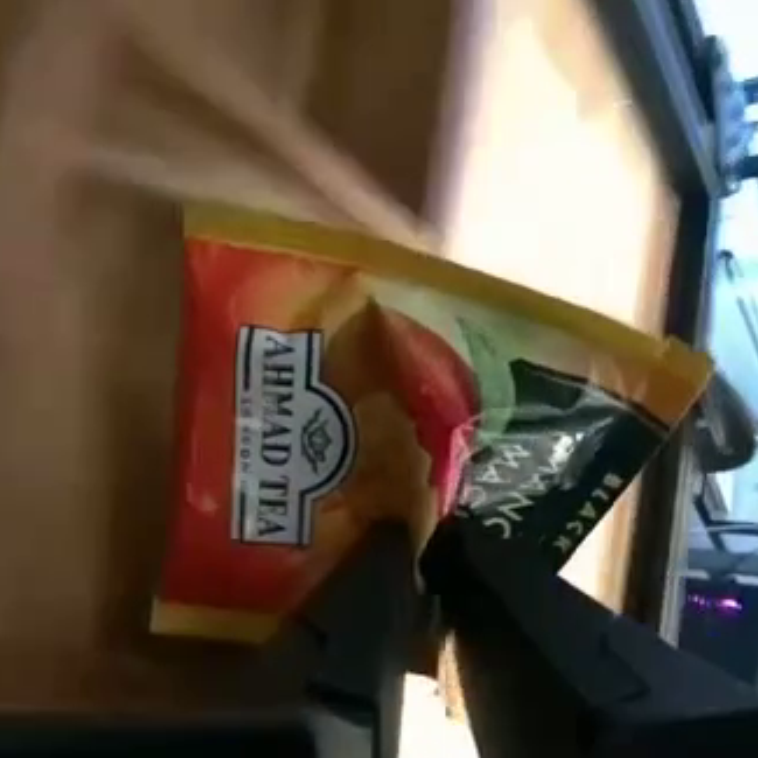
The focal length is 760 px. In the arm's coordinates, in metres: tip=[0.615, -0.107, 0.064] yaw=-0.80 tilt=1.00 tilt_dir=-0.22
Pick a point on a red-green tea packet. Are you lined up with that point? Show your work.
Red-green tea packet: pixel (306, 441)
Spot straight below the gripper: (437, 549)
Error right in the image ≈ -0.014 m
Error up in the image ≈ 0.016 m
Image right, in the arm's axes = (cos(yaw), sin(yaw)) = (cos(-0.80), sin(-0.80)) = (0.697, -0.717)
Image up, in the arm's axes = (-sin(yaw), cos(yaw)) = (0.717, 0.697)
Move = error right × image right + error up × image up = -0.014 × (0.697, -0.717) + 0.016 × (0.717, 0.697) = (0.002, 0.021) m
Target = tip + move = (0.615, -0.107) + (0.002, 0.021) = (0.617, -0.086) m
Distance to move = √(0.002² + 0.021²) = 0.021 m
Lined up (within 0.02 m)? 0.021 ≥ 0.02, so no
